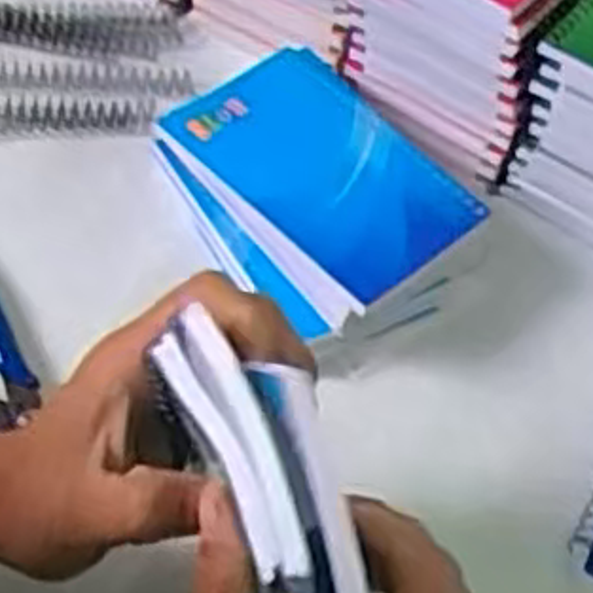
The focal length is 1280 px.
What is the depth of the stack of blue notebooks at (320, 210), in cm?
56.1
